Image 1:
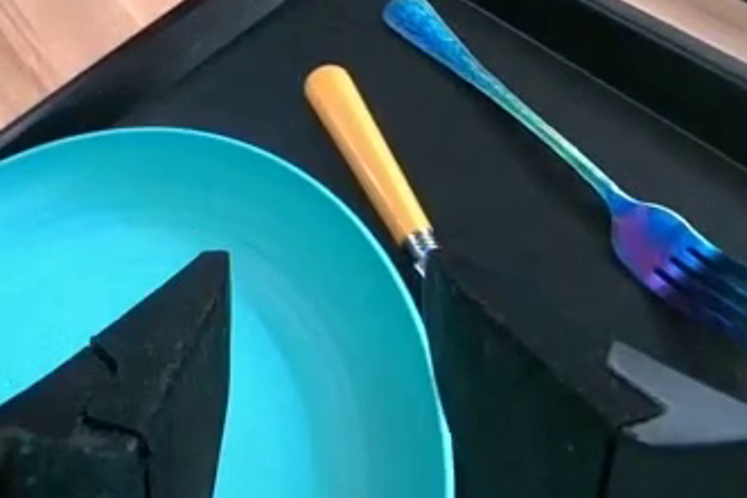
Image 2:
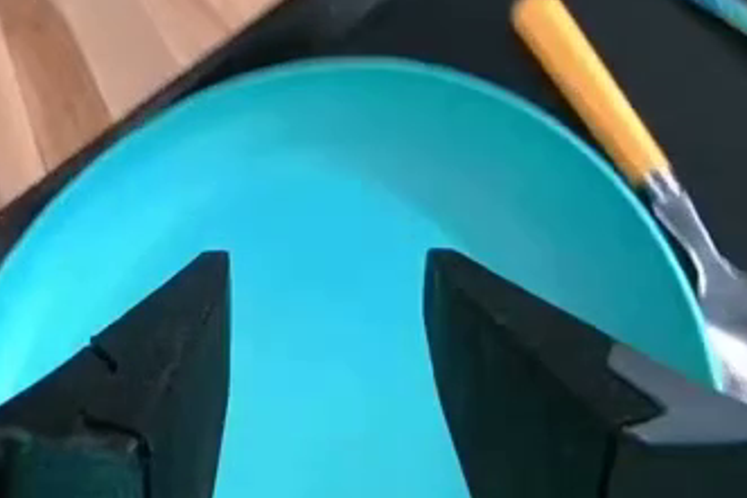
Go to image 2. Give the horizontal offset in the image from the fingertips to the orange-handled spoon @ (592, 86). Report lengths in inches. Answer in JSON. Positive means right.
{"right_in": 4}
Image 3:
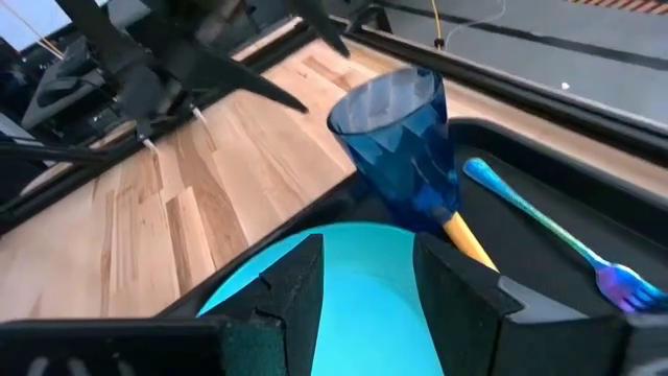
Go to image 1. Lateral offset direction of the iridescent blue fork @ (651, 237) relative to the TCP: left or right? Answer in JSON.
{"answer": "right"}
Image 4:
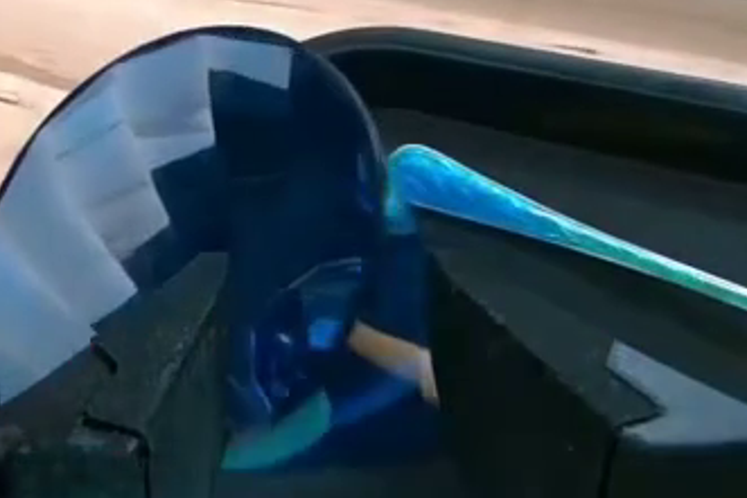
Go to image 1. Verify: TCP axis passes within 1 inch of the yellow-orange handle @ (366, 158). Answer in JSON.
{"answer": false}
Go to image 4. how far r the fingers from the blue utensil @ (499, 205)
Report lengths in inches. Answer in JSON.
{"answer_in": 6}
